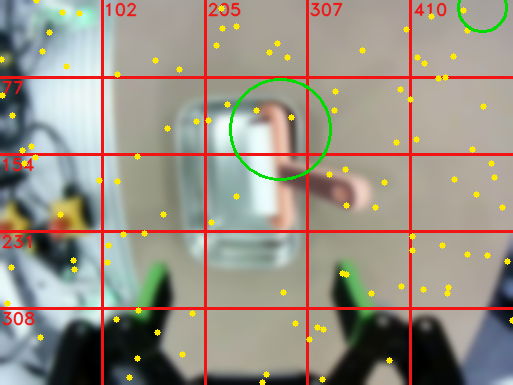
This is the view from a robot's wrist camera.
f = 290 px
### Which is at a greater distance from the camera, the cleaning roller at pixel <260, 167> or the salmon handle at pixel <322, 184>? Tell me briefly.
The farther one is the cleaning roller.

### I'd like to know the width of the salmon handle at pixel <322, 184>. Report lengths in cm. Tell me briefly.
I'd put it at 2.4 centimetres.

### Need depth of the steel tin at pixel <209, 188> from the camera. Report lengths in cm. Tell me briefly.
35.7 centimetres or so.

